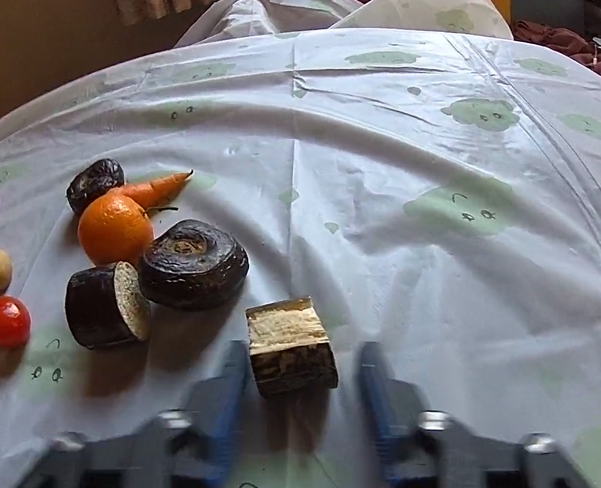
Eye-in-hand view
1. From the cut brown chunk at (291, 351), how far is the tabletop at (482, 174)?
It's about 160 millimetres.
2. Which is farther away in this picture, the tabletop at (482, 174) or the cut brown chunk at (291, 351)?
The tabletop, I'd say.
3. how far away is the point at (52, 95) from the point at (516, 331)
My estimate is 522 millimetres.
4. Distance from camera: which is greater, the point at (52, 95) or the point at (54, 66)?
Farther: the point at (54, 66)
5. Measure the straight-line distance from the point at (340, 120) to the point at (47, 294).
Close to 218 millimetres.
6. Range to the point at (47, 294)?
Estimated at 172 millimetres.
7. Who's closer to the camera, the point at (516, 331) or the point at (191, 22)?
That's the point at (516, 331).
